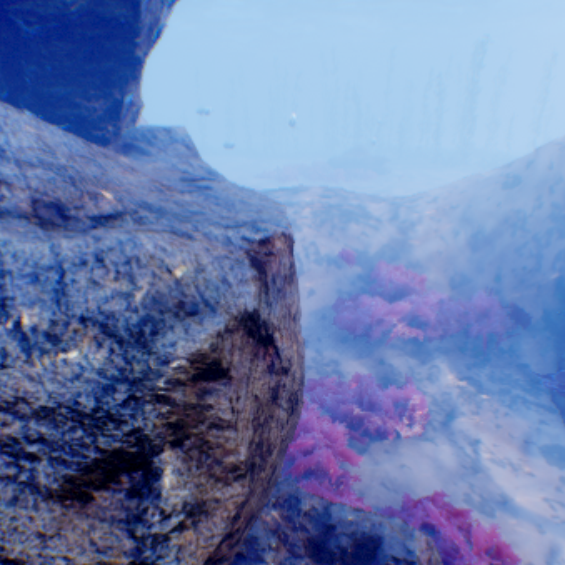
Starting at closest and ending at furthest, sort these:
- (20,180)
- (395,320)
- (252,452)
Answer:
(252,452) → (20,180) → (395,320)

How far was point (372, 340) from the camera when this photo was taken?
30.3ft

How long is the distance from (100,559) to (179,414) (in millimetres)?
666

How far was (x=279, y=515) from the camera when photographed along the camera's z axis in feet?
11.9

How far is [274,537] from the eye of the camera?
345 centimetres

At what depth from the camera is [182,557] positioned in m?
2.12

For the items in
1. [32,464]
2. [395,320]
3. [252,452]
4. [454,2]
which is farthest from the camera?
[454,2]

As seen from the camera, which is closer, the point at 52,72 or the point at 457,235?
the point at 52,72

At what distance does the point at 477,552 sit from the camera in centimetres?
499

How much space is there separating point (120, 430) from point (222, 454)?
53 centimetres

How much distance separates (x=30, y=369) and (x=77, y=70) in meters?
5.16

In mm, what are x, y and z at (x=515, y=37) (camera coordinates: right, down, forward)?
(33522, -33842, 83074)

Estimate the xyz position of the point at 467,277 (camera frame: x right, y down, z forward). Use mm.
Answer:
(3772, -19, 10930)

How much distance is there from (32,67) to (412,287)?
22.5 feet

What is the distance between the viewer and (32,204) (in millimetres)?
3573

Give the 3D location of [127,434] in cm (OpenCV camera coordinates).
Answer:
(-63, 63, 213)

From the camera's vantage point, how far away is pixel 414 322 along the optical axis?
9815 mm

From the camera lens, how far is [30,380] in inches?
81.8

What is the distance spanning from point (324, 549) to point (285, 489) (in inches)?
22.0

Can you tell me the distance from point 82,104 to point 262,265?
14.9 feet

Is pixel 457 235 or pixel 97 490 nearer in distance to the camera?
pixel 97 490

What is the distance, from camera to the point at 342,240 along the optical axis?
11829mm

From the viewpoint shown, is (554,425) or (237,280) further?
(554,425)
